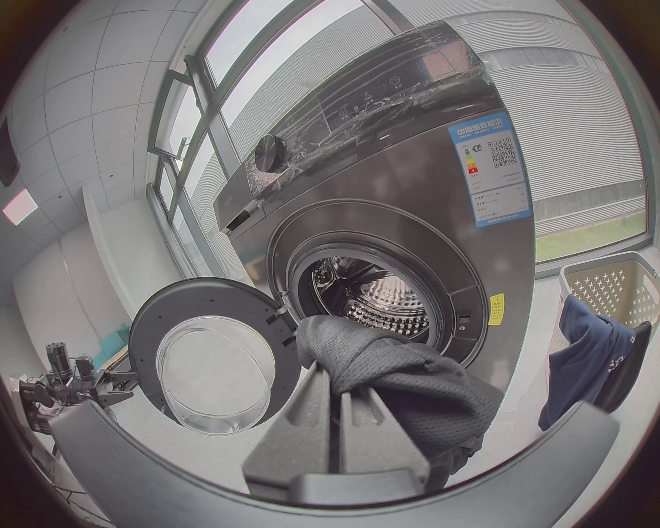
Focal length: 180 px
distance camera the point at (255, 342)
Maybe 38.3 cm.
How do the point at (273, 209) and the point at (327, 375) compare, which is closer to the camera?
It's the point at (327, 375).
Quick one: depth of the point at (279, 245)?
The depth is 35.2 cm.
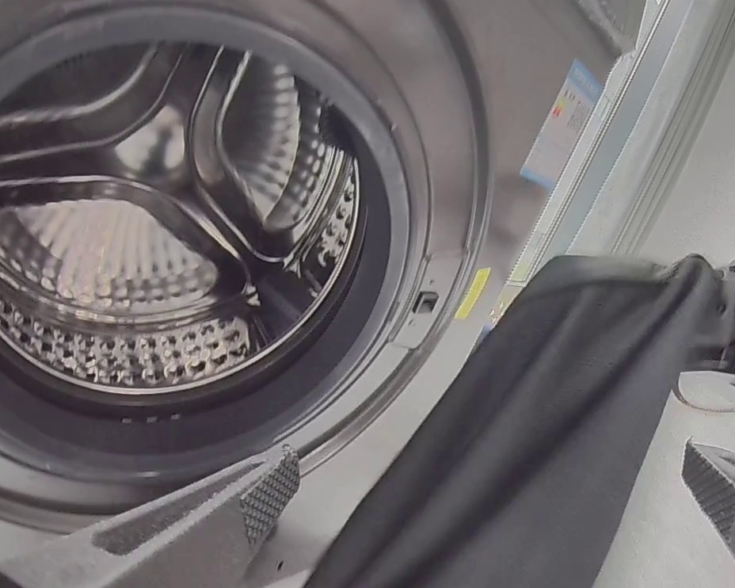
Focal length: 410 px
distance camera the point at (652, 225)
Maybe 193.5 cm.
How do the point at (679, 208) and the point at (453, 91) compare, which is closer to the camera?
It's the point at (453, 91).
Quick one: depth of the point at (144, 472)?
The depth is 30.0 cm.
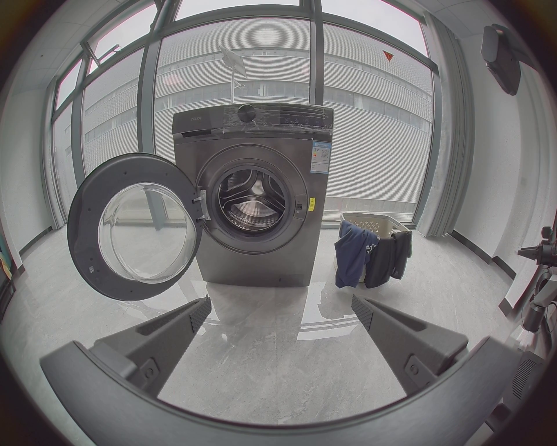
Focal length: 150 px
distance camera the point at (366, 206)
Maybe 144.4 cm.
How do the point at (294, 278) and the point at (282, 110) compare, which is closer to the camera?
It's the point at (282, 110).
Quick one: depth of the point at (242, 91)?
The depth is 95.4 cm.
